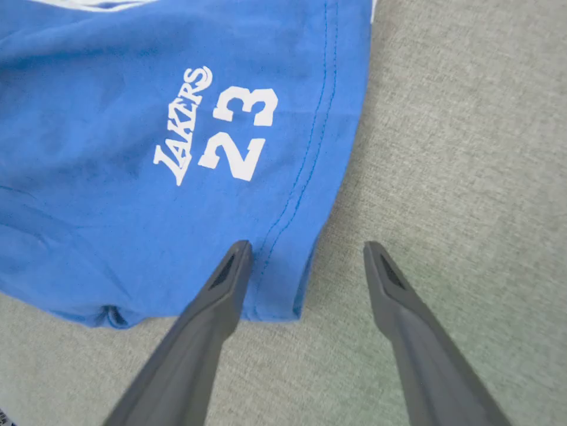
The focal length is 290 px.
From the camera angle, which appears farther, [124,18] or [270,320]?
[124,18]

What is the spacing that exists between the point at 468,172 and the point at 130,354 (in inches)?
7.01

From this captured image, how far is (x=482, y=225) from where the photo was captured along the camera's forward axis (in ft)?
0.368

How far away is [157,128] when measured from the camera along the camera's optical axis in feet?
0.478

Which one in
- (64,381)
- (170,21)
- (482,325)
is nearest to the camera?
(482,325)

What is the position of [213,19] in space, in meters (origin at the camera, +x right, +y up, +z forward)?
(-0.033, 0.090, 0.137)

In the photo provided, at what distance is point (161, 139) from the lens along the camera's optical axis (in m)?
0.146

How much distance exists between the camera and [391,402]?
0.114 metres

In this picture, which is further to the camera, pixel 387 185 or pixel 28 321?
pixel 28 321

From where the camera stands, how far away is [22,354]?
0.174 m

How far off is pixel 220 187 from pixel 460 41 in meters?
0.129

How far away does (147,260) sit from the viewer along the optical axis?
14.0 cm

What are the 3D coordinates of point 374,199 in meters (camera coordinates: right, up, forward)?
(0.039, 0.006, 0.123)

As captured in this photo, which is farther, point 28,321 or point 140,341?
point 28,321

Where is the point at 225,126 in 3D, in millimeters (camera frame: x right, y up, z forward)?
(-27, 40, 138)

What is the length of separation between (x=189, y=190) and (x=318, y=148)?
63 mm

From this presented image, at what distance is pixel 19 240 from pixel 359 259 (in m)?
0.172

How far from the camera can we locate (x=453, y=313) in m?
0.111

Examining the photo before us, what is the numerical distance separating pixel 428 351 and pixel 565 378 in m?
0.093

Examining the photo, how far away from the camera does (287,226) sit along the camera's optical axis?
0.122 meters

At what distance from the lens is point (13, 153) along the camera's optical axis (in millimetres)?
158

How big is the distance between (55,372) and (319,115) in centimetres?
19.6

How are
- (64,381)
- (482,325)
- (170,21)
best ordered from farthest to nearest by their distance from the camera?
1. (64,381)
2. (170,21)
3. (482,325)
